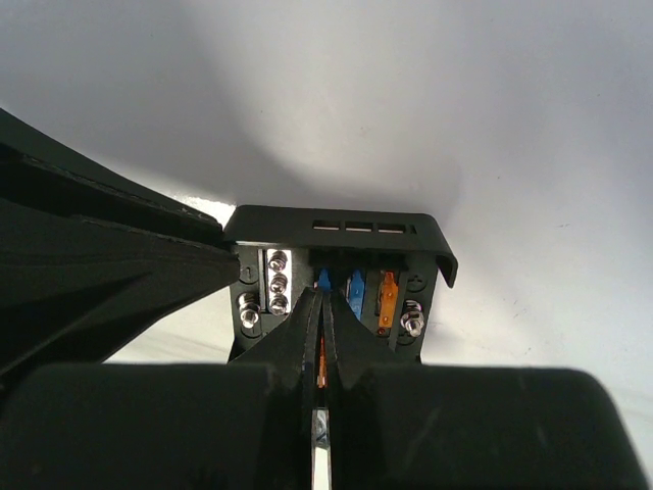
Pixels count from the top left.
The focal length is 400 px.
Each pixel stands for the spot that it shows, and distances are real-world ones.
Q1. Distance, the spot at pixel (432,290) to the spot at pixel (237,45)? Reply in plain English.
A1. It's about 0.112 m.

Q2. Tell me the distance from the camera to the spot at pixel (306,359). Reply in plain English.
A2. That's 0.080 m.

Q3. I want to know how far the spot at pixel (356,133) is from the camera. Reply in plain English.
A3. I'd estimate 0.150 m.

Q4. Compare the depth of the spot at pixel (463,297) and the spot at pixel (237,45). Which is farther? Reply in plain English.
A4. The more distant is the spot at pixel (463,297).

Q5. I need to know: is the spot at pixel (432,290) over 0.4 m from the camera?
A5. No.

